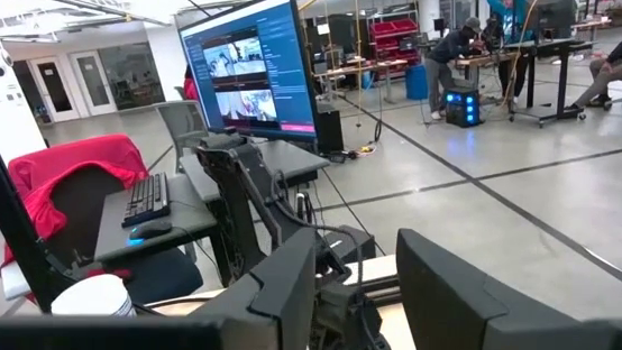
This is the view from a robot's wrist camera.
Point (618, 86) lies at roughly 4.50 metres from the camera.
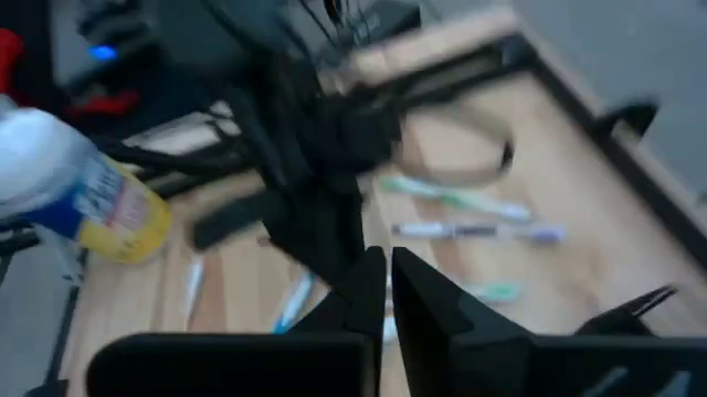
Point (44, 162) lies at roughly 0.37 metres from the camera.
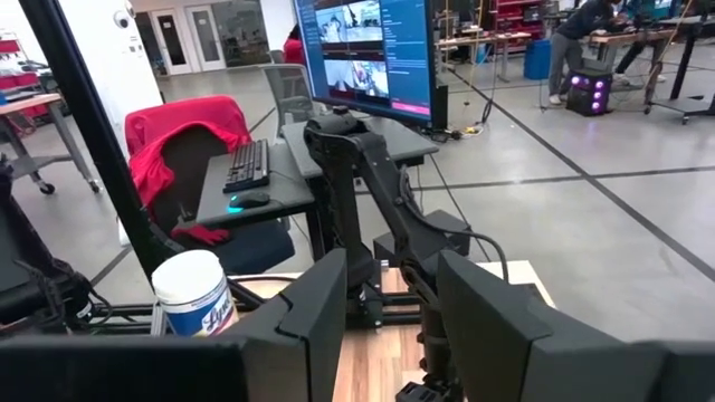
Point (590, 121) lies at roughly 4.10 metres from the camera.
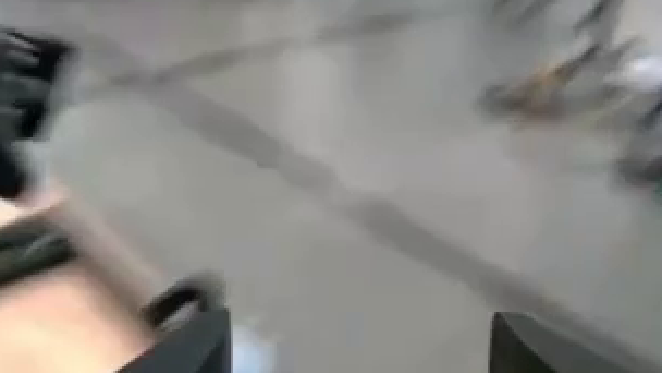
Point (586, 129) lies at roughly 3.36 metres from the camera.
